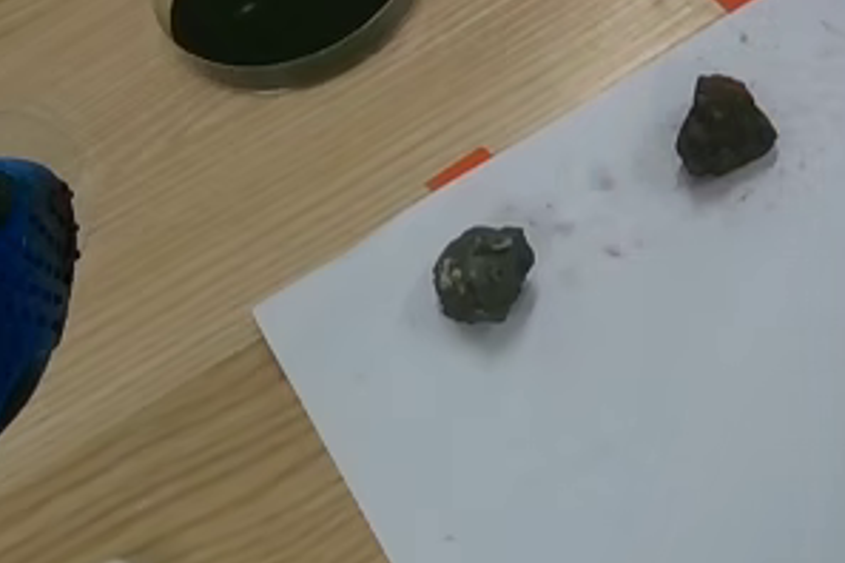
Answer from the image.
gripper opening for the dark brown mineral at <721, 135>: 2.3 centimetres
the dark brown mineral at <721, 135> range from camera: 28.9 centimetres
